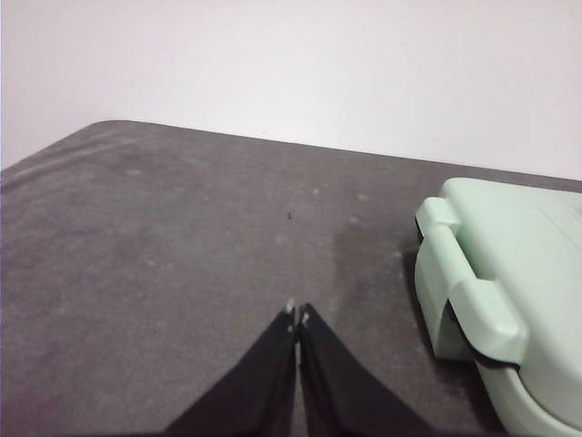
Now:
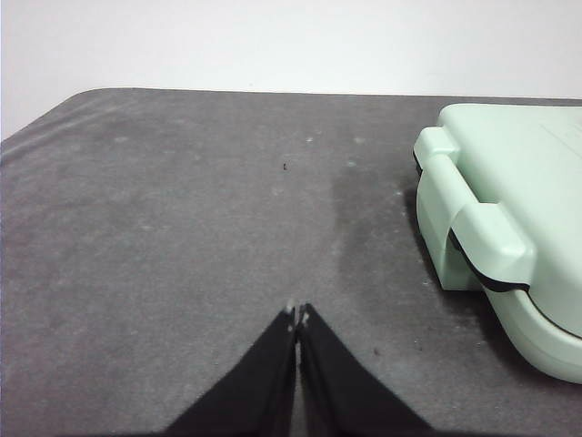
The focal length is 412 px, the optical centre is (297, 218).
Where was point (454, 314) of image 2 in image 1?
[444, 383]
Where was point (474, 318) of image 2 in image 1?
[463, 389]
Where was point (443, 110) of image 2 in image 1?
[447, 182]
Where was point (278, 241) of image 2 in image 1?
[278, 291]
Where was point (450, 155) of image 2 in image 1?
[451, 227]
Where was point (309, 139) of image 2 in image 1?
[315, 191]
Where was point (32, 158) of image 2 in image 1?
[46, 182]
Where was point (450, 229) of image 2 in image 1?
[447, 301]
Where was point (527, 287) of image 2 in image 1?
[518, 367]
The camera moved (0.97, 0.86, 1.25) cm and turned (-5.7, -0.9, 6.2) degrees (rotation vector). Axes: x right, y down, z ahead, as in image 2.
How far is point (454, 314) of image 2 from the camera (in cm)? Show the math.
Same point in image 1: (444, 383)
Lens distortion: small
With the camera's turn undone = (444, 383) rotated by (5.7, 0.9, -6.2) degrees = (461, 322)
Parallax in y = 322 − 314 = 8 px, too small to triangulate
Depth ≈ 28.1 cm
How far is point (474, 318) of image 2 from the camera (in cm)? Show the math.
Same point in image 1: (463, 389)
Lens distortion: small
With the camera's turn undone = (463, 389) rotated by (5.7, 0.9, -6.2) degrees = (480, 325)
Parallax in y = 325 − 318 = 7 px, too small to triangulate
Depth ≈ 27.7 cm
